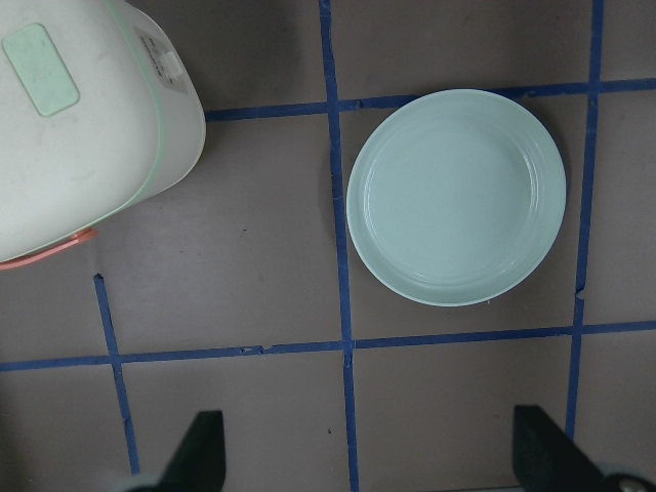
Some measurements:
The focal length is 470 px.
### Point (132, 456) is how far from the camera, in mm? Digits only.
528

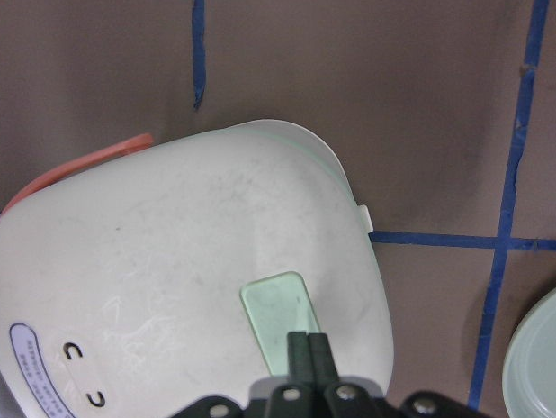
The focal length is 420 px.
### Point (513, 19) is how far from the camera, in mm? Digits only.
282

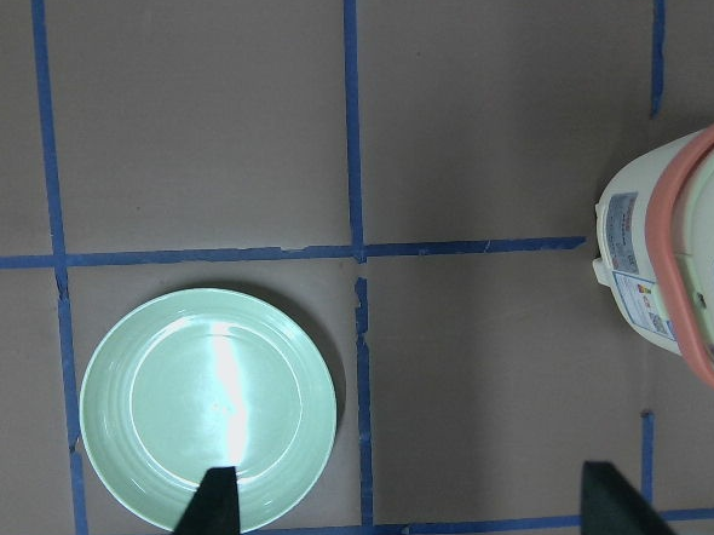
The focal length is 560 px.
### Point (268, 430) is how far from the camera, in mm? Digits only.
468

